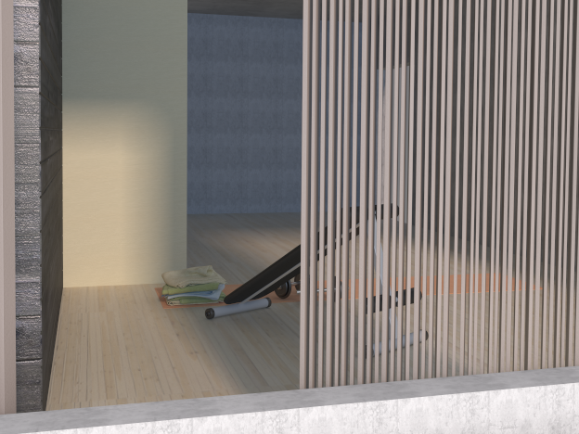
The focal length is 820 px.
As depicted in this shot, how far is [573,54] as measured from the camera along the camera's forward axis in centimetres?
302

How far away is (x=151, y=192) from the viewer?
6.18m

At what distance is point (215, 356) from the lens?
4227mm

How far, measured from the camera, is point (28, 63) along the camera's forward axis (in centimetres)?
302

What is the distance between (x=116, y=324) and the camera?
195 inches

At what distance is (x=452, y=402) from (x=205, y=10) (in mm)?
9076

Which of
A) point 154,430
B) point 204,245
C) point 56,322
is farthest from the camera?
point 204,245

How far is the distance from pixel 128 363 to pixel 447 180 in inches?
78.2

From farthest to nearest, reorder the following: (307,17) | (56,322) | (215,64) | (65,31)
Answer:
(215,64)
(65,31)
(56,322)
(307,17)

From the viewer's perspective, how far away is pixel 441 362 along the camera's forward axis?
410 cm

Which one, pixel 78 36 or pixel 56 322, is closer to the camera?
pixel 56 322

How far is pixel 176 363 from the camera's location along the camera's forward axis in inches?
161

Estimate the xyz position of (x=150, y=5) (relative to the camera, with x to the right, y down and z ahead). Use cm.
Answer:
(-101, -155, 603)

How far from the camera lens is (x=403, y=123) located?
2845 millimetres

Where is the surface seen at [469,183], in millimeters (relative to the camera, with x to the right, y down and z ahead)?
(1929, -361, 8687)

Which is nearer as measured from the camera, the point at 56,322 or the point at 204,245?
the point at 56,322

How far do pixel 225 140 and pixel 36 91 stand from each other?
336 inches

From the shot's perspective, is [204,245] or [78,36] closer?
[78,36]

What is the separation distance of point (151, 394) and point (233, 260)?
3.79 metres

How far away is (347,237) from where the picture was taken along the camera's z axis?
2863 mm

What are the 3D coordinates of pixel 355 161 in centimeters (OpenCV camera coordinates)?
(23, -19, 281)

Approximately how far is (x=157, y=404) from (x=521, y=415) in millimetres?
1232

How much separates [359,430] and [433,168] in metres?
0.93
